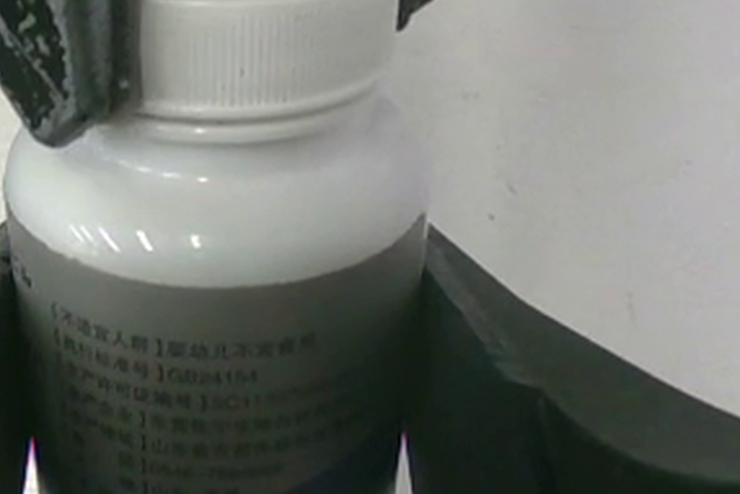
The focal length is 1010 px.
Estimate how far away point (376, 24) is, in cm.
10.3
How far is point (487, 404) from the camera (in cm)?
9.5
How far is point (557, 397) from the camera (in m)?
0.084
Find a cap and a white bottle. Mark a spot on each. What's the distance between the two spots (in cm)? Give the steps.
Cap: at (265, 3), depth: about 9.5 cm
White bottle: at (218, 249), depth: about 10.0 cm
Offset in the image plane: about 2.4 cm
Depth offset = 10.0 - 9.5 = 0.5 cm
Total distance = sqrt(offset in the image plane^2 + depth offset^2) = sqrt(2.4^2 + 0.5^2) = 2.5 cm
